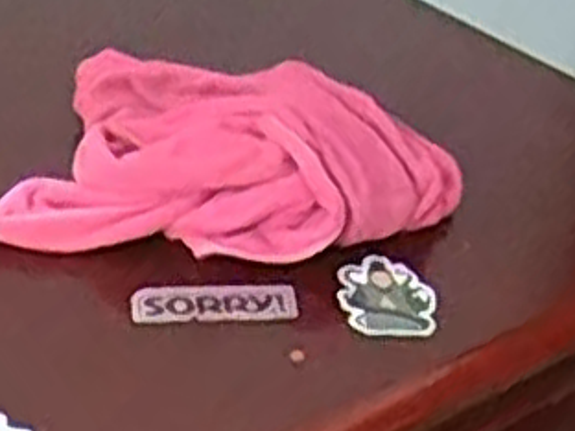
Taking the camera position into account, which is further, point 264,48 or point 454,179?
point 264,48

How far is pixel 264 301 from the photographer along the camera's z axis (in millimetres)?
534

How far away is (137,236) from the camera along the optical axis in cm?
54.9

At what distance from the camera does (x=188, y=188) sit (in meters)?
0.556

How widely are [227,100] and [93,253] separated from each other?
0.328 feet

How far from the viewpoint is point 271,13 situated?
3.013ft

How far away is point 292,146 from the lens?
1.825 ft

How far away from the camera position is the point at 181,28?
0.972 m

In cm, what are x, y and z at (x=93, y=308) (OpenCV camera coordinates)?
(-8.6, 4.1, 52.3)

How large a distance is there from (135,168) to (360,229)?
0.363 ft

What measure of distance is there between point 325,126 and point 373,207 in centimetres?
4.5

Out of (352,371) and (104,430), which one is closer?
(104,430)

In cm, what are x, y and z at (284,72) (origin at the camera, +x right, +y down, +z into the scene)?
(-0.1, -7.2, 59.7)

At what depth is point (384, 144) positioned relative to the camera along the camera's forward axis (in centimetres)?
57.5

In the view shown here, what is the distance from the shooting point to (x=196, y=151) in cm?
56.3

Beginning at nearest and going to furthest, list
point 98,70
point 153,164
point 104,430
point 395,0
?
point 104,430, point 153,164, point 98,70, point 395,0

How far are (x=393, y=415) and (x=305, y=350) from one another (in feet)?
0.175

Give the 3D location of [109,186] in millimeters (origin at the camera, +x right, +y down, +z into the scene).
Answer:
(-85, -14, 560)

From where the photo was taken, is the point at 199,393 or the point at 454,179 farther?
the point at 454,179

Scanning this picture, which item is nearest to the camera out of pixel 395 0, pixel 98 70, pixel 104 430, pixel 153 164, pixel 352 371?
pixel 104 430

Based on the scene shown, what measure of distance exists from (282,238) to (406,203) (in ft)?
0.214

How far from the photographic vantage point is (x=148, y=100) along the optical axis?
0.639 m

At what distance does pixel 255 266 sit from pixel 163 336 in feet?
0.202
